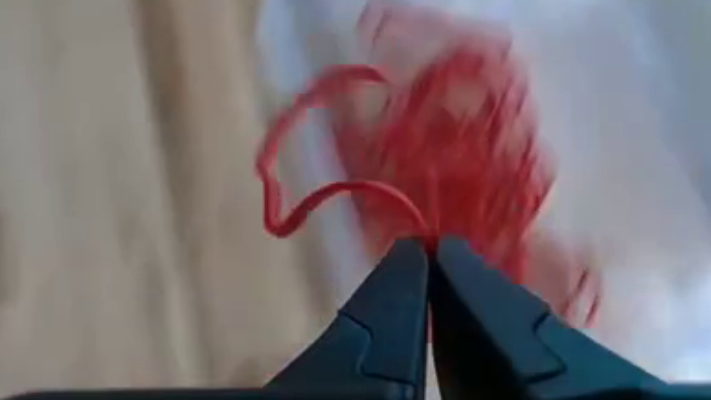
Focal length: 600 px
Could you estimate how far the spot at x=269, y=195 is from the camera (mm)?

243 mm

Which of the spot at x=298, y=210 and the spot at x=414, y=2 is at the greater distance from the camera?

the spot at x=414, y=2

What distance is the spot at x=392, y=37 from the camera at (mm)?

279 mm

Let me know the depth of the spot at x=421, y=202. Measure in mm.

245 mm

